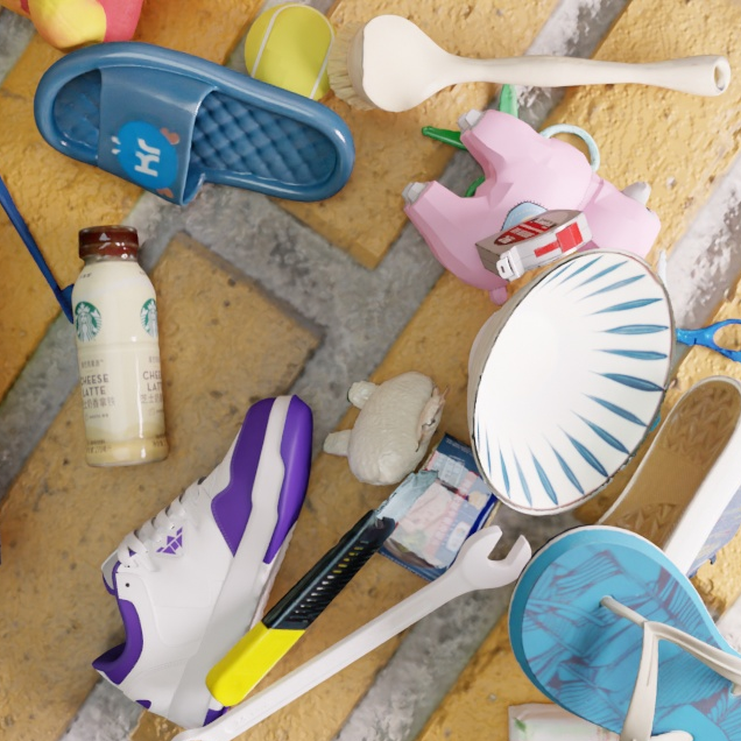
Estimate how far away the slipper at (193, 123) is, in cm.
70.3
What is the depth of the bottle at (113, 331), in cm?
73.2
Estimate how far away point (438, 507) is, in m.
0.704
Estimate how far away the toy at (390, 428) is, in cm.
71.7
